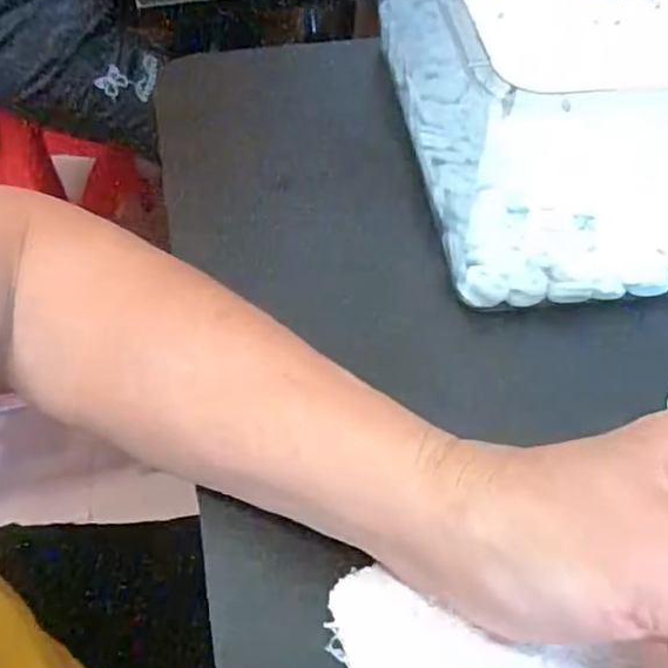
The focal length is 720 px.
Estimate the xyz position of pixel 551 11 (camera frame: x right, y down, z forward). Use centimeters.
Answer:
(15.2, -22.6, 49.8)

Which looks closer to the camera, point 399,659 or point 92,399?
point 399,659

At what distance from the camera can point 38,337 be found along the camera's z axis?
28.6cm

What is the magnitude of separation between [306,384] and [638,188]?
232 mm

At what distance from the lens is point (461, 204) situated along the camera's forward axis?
0.384 m

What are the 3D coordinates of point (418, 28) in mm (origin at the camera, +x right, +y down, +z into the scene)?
(55, -200, 463)

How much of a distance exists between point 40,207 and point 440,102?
0.793 ft

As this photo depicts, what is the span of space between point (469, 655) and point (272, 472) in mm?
91

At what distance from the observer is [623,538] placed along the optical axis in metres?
0.200

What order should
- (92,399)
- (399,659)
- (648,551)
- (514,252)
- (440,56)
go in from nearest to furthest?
(648,551)
(399,659)
(92,399)
(514,252)
(440,56)

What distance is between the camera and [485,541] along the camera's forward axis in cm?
21.2

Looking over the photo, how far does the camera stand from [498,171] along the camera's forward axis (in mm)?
391

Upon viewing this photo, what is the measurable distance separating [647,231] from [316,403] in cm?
22.5

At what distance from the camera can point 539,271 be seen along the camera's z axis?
1.195ft

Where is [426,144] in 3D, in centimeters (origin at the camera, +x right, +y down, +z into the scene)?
(5.2, -10.7, 40.2)

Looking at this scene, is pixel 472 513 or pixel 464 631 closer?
pixel 472 513

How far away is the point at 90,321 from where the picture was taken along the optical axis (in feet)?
0.932

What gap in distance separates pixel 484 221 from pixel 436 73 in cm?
11.8

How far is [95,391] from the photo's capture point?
0.279 metres

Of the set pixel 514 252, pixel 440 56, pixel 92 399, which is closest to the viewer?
pixel 92 399

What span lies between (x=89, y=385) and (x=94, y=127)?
65.5 cm

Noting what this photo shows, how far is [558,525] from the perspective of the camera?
207 mm

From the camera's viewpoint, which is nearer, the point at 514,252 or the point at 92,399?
the point at 92,399
